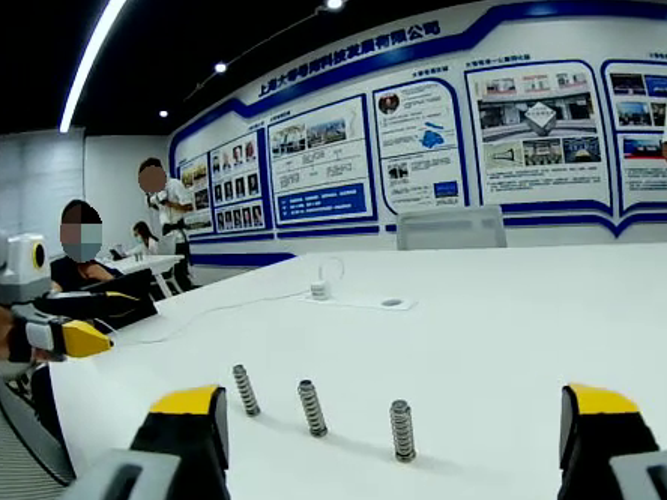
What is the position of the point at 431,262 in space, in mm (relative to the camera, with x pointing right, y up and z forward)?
(302, -38, 941)

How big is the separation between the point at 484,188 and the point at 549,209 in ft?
1.591

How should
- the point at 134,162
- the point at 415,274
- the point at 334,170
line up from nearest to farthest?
the point at 415,274 < the point at 334,170 < the point at 134,162

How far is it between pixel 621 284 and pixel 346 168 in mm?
2366

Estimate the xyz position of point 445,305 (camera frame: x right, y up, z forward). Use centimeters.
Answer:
(20.1, -10.3, 54.4)

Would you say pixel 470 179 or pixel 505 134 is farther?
pixel 470 179

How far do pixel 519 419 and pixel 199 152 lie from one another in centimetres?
446.7

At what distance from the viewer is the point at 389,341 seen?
0.442m

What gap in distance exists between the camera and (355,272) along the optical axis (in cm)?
94.2

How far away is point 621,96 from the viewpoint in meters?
1.244

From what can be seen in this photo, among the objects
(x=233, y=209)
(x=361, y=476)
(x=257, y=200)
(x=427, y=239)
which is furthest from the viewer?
(x=233, y=209)

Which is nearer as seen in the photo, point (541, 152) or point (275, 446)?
point (275, 446)

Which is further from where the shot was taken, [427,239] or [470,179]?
[470,179]

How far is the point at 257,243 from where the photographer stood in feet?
11.425

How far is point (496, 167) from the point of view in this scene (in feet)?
6.261

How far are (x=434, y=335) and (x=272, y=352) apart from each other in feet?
0.803

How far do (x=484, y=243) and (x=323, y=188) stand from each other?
1.883m

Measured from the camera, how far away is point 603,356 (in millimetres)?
253

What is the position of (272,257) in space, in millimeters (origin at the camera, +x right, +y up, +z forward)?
(-660, -81, 3381)

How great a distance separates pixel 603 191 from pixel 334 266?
1833 millimetres

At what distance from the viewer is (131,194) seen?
13.332ft

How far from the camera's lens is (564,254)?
29.14 inches

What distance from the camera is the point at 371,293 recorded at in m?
0.700
